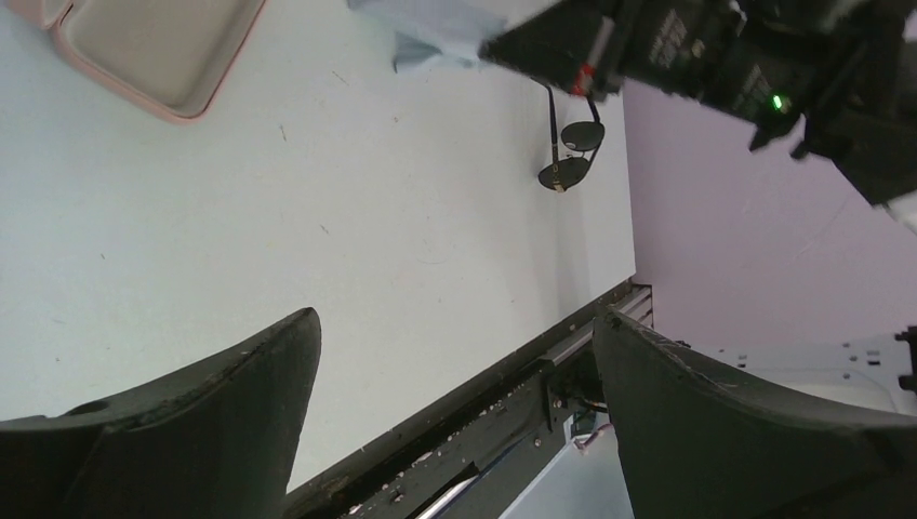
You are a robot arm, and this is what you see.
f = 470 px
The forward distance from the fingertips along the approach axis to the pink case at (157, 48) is 0.17 m.
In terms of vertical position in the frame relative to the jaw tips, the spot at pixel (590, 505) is further down.
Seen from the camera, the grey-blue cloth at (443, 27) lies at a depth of 0.35 m.
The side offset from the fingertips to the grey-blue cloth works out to 0.01 m left.
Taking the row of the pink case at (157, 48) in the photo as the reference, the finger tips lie below it.
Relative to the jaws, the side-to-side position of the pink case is 0.16 m left.
